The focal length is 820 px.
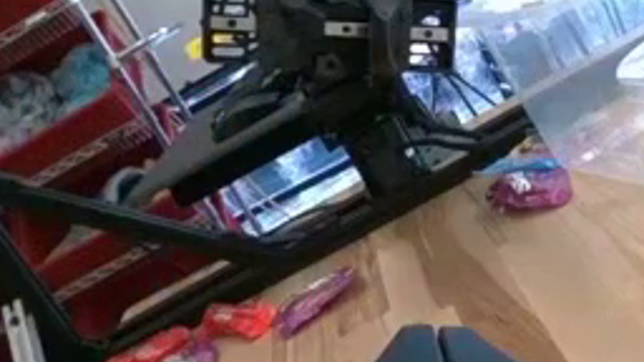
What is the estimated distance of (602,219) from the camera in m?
0.546

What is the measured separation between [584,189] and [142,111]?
202.1 centimetres

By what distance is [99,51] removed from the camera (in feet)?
8.405

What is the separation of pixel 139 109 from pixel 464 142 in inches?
72.03

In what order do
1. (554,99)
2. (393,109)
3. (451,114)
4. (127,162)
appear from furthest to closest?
(127,162) > (451,114) > (393,109) > (554,99)

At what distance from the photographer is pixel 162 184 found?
129.7 centimetres

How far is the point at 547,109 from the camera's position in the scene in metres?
0.599

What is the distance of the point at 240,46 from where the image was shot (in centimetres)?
60.5

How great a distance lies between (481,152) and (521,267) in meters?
0.229

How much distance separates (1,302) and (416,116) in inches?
17.05

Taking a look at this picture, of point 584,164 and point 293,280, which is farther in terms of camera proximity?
point 293,280

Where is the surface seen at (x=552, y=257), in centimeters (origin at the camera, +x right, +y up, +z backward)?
(15.4, -5.1, -53.6)

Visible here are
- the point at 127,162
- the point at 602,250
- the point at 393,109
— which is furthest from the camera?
the point at 127,162

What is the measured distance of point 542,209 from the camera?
612 mm

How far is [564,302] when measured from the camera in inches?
18.72

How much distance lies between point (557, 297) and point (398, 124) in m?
0.318

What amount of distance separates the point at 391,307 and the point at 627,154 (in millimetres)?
201

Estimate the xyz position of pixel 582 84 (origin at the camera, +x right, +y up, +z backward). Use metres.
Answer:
(0.178, 0.066, -0.554)

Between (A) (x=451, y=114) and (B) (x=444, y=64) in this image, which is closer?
(B) (x=444, y=64)

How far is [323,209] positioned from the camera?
2.770 ft

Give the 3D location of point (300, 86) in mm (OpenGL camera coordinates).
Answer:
(-18, 85, -756)

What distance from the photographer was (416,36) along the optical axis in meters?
0.627

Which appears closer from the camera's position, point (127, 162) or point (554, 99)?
point (554, 99)
